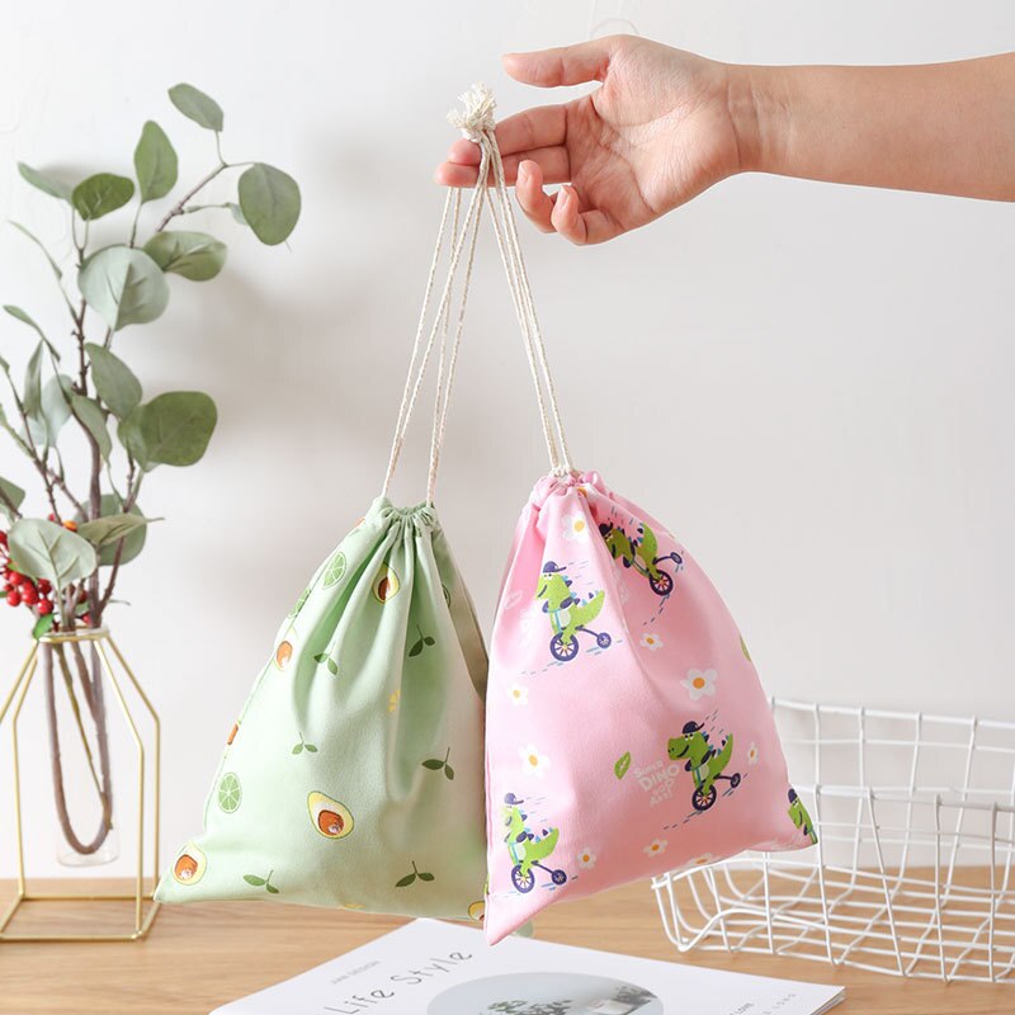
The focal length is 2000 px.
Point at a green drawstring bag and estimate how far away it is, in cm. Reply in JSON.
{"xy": [364, 711], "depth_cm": 107.0}
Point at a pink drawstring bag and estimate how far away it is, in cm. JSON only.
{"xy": [613, 690], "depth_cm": 105.5}
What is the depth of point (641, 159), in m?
1.226
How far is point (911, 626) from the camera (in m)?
1.456
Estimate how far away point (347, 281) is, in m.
1.424
